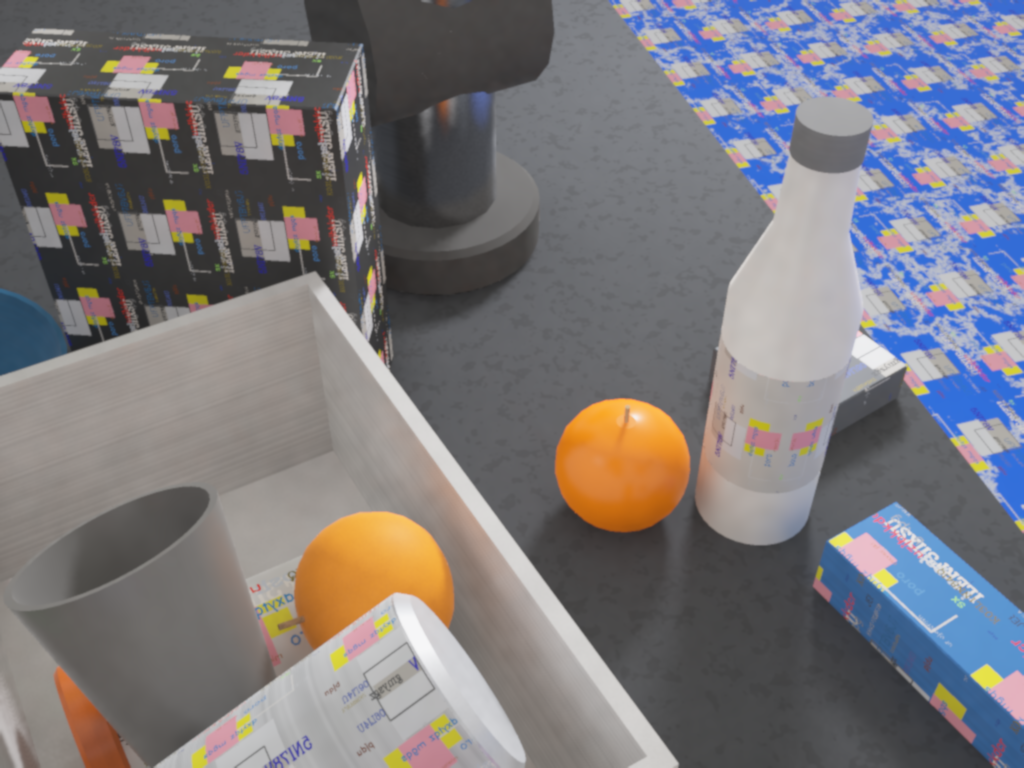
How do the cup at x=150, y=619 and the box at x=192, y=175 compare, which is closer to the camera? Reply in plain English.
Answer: Between the cup at x=150, y=619 and the box at x=192, y=175, the one more in the foreground is the cup.
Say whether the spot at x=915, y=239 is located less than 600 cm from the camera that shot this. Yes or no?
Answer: yes
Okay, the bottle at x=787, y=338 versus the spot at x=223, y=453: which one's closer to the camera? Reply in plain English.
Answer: Of the bottle at x=787, y=338 and the spot at x=223, y=453, the shallower in depth is the bottle at x=787, y=338.
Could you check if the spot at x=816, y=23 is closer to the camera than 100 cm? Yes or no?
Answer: no
